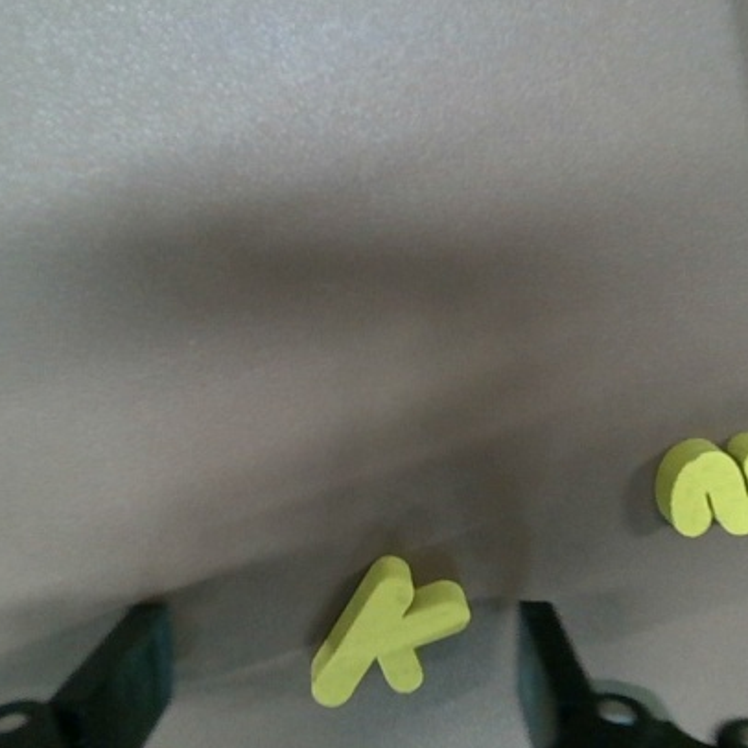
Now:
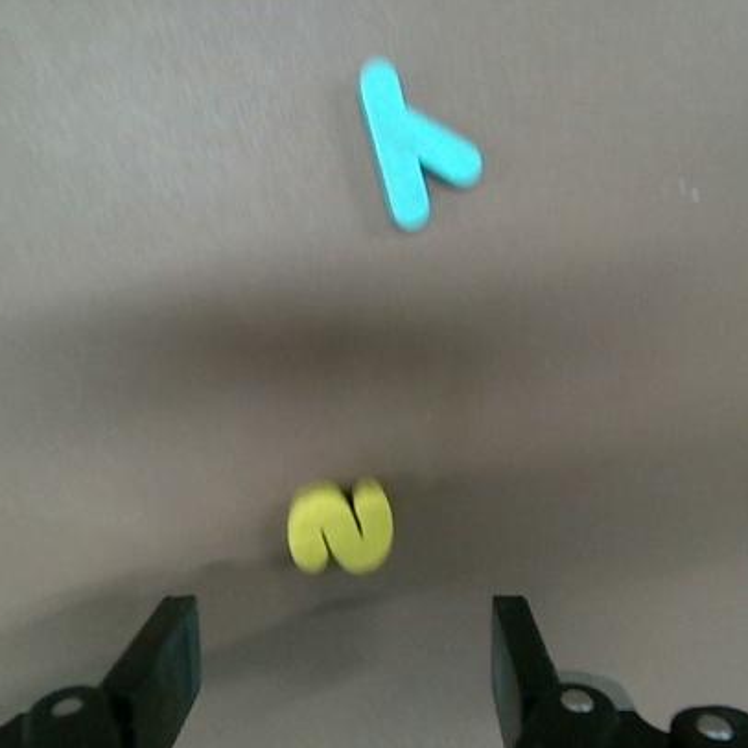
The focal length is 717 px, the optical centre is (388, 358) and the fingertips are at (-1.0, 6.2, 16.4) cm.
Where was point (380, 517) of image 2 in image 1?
out of view
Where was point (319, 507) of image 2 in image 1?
[705, 468]
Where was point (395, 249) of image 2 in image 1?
out of view
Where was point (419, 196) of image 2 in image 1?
out of view
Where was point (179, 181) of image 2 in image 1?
[526, 83]
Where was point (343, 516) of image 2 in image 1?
[731, 477]
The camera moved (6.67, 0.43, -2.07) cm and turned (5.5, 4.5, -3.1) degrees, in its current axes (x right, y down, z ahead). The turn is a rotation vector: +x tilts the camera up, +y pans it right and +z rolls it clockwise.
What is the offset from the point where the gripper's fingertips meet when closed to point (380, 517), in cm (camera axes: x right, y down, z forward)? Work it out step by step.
Same point in image 1: out of view, so can't triangulate
Depth ≈ 16.7 cm
Right of the camera = (x - centre x) * depth / focal length = (380 - 388) * 16.7 / 717 = -0.2 cm
Down from the camera = (y - centre y) * depth / focal length = (517 - 358) * 16.7 / 717 = 3.7 cm
From the fingertips = (right, down, depth) - fingertips = (-0.2, 3.7, 16.7) - (-1.0, 6.2, 16.4) = (0.8, -2.5, 0.3) cm
Would closing now pinch that exact spot? no
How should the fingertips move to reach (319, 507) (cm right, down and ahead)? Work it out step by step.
Same point in image 1: (705, 468)
Lens distortion: small
With the camera's turn undone = (705, 468) rotated by (-5.5, -4.5, 3.1) degrees = (637, 551)
Disparity in x = 637 - 319 = 318 px
Pixels from centre = 637 - 388 = 249 px
Depth = (focal length * move right - pixels from centre * move ahead) / disparity = (717 * 6.67 - 249 * (-2.07)) / 318 = (4782.39 - (-515.43)) / 318 = 5297.82 / 318 = 16.7 cm
Right of the camera = (x - centre x) * depth / focal length = (319 - 388) * 16.7 / 717 = -1.6 cm
Down from the camera = (y - centre y) * depth / focal length = (507 - 358) * 16.7 / 717 = 3.5 cm
From the fingertips = (right, down, depth) - fingertips = (-1.6, 3.5, 16.7) - (-1.0, 6.2, 16.4) = (-0.6, -2.7, 0.3) cm
Would closing now pinch that exact spot? no
